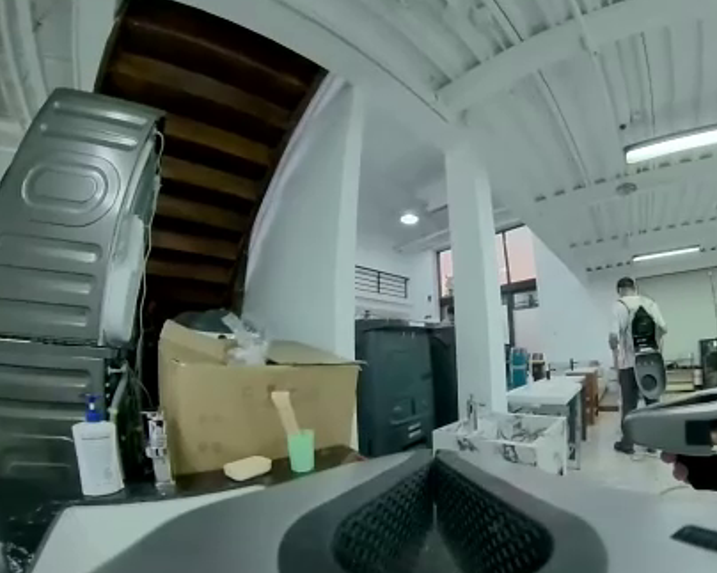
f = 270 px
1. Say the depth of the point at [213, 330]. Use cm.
The camera sees the point at [213, 330] at a depth of 150 centimeters.
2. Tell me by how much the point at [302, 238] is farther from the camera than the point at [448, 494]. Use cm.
Behind the point at [448, 494], at a greater camera distance, sits the point at [302, 238], by 147 centimeters.
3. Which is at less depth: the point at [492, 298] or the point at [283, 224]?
Of the point at [492, 298] and the point at [283, 224], the shallower in depth is the point at [492, 298].
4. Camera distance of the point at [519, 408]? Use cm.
Measured from the camera, the point at [519, 408] is 172 centimeters away.
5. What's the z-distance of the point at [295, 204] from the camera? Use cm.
The estimated depth of the point at [295, 204] from the camera is 179 centimeters.
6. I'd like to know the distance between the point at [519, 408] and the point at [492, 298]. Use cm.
The point at [519, 408] and the point at [492, 298] are 102 centimeters apart.
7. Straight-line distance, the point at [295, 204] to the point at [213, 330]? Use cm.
The direct distance between the point at [295, 204] and the point at [213, 330] works out to 91 centimeters.
